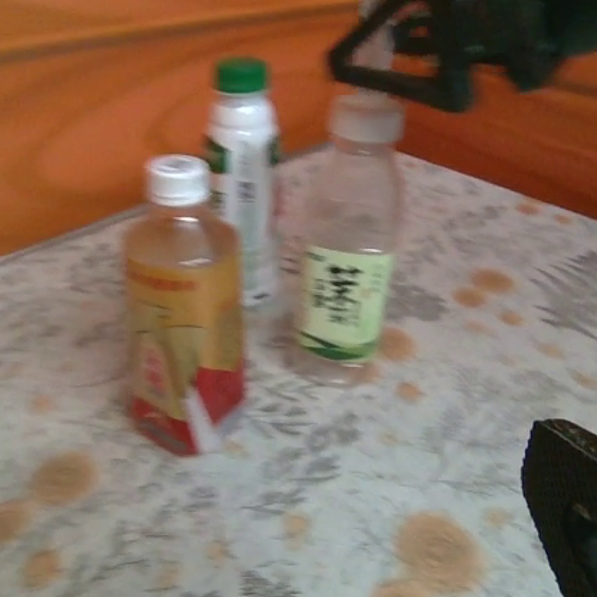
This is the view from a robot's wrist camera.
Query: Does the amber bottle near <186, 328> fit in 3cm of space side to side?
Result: No.
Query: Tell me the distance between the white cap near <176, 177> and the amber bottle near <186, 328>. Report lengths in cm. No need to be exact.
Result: 8cm.
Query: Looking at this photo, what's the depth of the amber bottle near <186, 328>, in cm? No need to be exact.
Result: 30cm.
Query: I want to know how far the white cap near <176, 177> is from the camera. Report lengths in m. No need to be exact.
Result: 0.28m.
